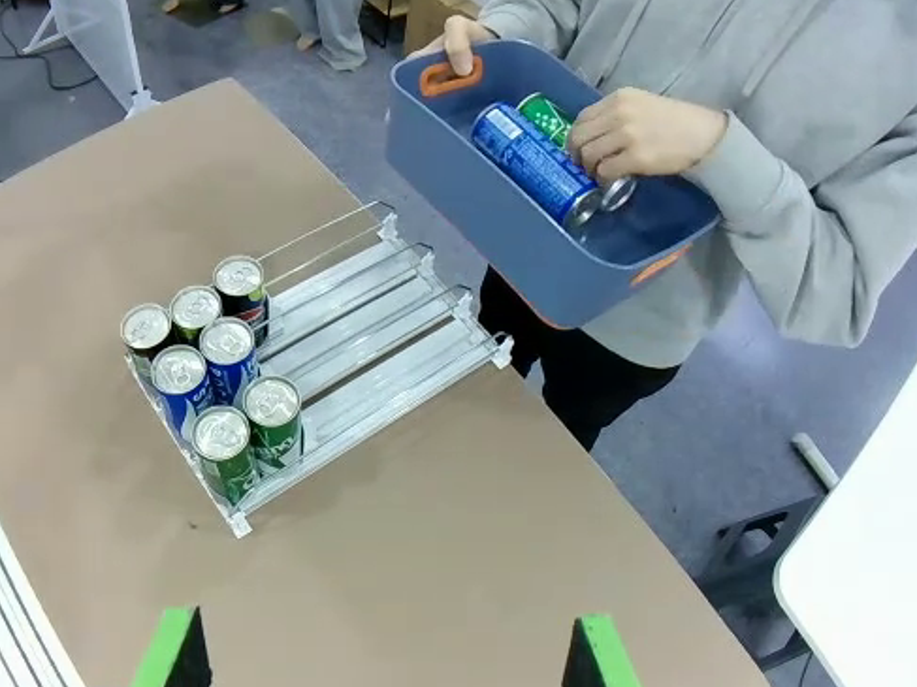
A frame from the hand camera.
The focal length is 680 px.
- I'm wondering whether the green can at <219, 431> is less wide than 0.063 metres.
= Yes
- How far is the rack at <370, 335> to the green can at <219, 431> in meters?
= 0.273
